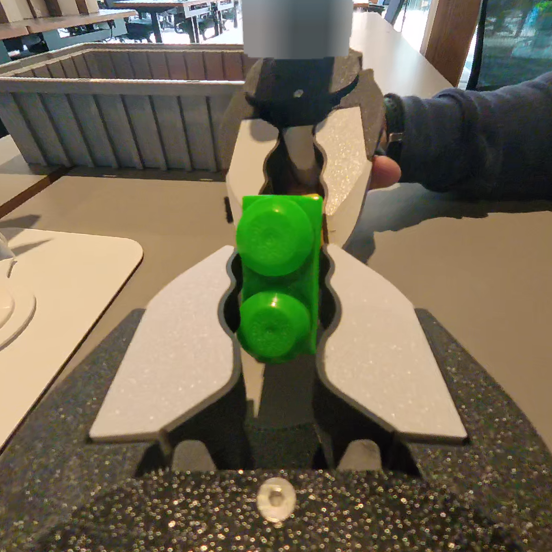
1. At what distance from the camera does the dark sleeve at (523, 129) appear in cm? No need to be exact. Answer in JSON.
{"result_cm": 29}
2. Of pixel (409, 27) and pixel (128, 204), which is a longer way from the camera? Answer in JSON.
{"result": "pixel (409, 27)"}
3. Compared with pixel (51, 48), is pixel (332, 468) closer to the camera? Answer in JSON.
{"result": true}
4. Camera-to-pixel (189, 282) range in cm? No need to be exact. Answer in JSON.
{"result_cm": 10}
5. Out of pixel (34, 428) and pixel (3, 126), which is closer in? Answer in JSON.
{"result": "pixel (34, 428)"}
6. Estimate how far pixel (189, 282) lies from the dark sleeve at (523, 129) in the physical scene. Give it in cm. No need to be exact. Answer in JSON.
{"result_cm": 34}
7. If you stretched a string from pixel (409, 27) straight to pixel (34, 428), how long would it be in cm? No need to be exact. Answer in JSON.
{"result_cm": 516}
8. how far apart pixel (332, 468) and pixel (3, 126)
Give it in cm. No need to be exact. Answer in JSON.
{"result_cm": 263}
